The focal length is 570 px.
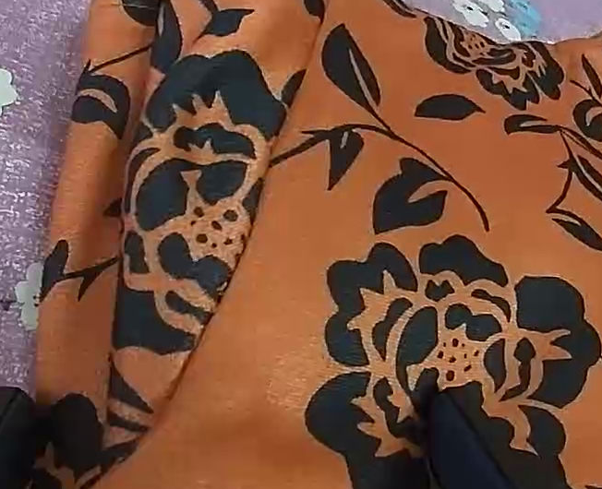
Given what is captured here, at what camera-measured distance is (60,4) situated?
18.6 cm

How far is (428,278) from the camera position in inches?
4.40

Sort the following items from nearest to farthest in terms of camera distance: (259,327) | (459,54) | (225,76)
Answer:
(259,327)
(225,76)
(459,54)

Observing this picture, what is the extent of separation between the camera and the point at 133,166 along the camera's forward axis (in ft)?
0.350

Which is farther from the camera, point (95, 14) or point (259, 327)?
point (95, 14)

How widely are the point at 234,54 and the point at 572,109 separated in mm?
120

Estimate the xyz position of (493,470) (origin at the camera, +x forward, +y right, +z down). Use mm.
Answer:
(79, 30, 34)

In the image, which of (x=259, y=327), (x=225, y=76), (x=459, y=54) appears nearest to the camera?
(x=259, y=327)

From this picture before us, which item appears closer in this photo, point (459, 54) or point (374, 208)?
point (374, 208)

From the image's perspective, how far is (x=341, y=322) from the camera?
0.101 m

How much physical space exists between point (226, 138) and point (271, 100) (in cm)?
1.5

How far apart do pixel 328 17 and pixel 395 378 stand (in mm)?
96

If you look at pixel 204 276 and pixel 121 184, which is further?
pixel 121 184

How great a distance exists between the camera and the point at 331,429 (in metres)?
0.091

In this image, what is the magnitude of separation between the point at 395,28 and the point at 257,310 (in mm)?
105

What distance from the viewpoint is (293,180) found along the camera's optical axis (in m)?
0.113

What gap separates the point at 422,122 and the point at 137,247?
79mm

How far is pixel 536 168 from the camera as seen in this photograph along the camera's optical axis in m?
0.144

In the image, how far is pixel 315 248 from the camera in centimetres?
10.7

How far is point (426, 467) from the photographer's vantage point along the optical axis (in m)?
0.094

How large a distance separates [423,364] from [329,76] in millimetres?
71

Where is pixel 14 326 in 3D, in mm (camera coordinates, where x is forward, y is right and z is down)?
(121, -67, 20)

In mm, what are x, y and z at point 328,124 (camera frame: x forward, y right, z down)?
(124, 6, -27)
